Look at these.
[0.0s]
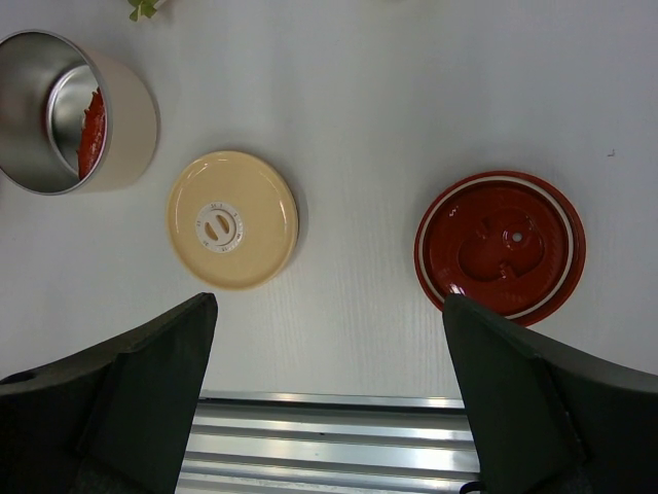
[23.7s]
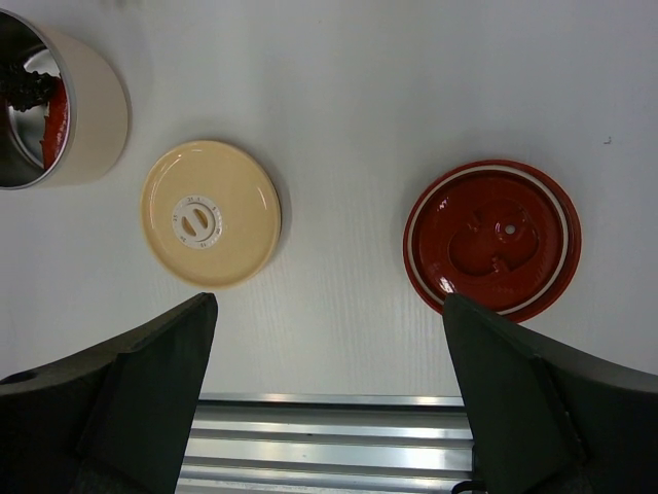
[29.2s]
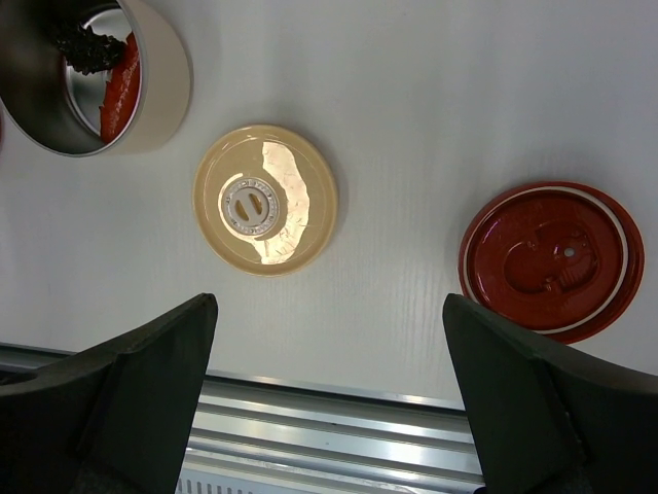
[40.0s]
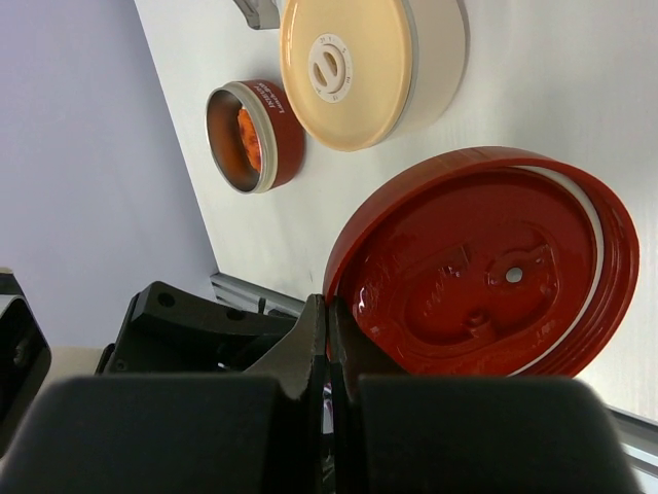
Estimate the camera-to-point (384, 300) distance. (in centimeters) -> 15.3
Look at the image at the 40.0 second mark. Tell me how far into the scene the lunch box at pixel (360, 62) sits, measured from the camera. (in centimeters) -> 24.4
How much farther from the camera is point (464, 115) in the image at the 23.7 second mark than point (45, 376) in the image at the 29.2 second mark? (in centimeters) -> 19.9
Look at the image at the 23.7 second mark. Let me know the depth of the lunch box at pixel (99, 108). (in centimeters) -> 28.0
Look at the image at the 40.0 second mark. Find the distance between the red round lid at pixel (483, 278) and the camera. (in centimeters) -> 15.3
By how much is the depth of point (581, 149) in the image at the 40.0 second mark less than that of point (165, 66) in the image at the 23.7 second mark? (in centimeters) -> 6.8
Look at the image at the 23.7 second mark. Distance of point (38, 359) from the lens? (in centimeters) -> 38.1
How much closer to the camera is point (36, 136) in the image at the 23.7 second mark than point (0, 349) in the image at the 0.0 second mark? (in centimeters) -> 9.4
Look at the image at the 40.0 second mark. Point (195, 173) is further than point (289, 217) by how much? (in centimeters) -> 15.2
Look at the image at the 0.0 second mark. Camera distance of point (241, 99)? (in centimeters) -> 32.0
